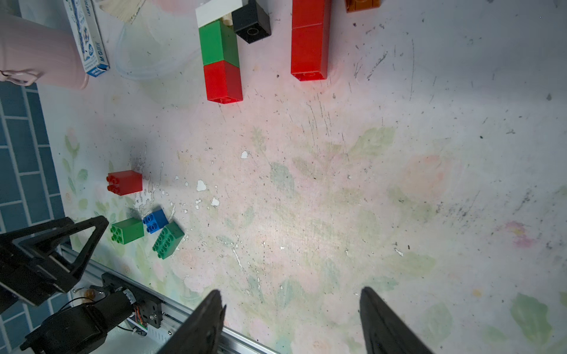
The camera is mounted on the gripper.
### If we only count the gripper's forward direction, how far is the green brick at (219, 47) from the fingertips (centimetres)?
21.4 centimetres

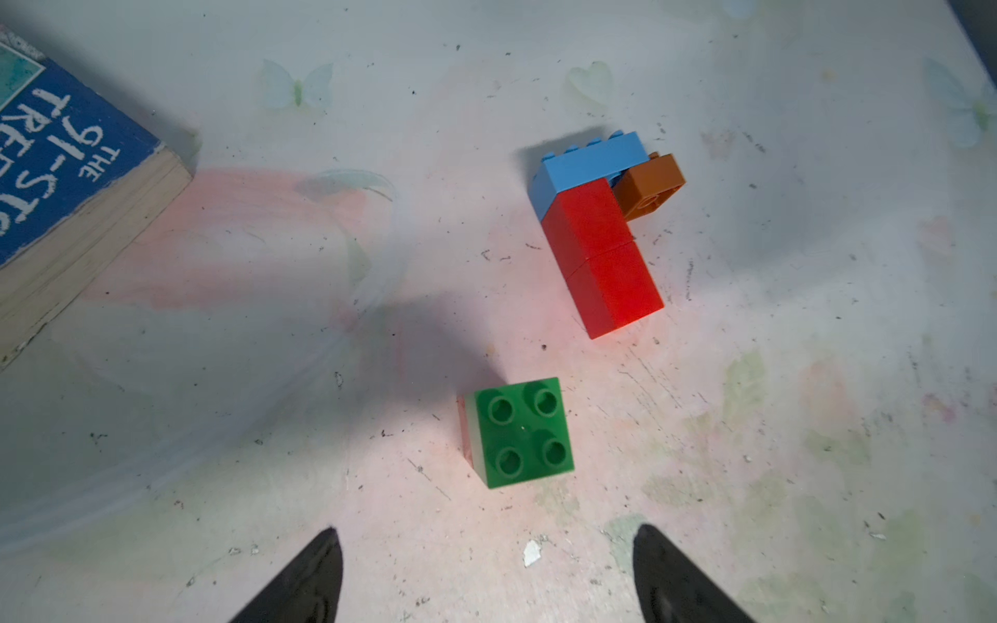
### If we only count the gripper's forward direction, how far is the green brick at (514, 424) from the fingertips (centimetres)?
3.4 centimetres

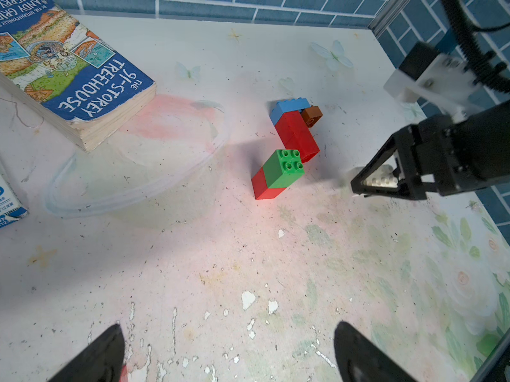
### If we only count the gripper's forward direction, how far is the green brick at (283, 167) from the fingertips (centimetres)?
18.3 centimetres

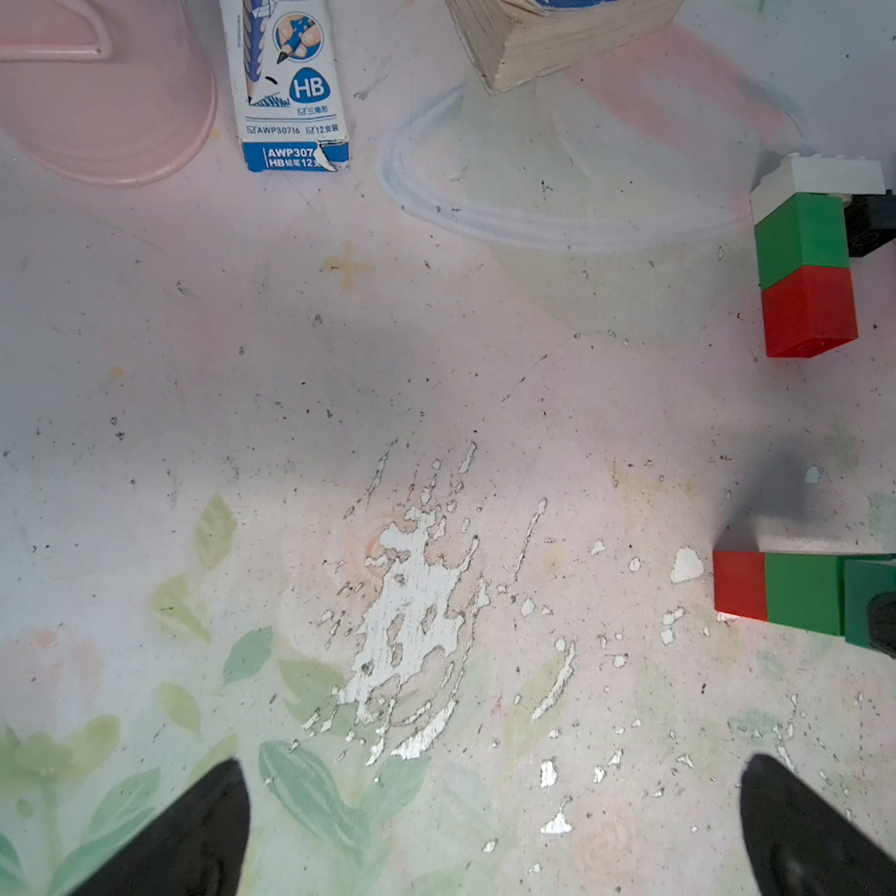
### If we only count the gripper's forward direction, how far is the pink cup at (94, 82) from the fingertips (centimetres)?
15.8 centimetres

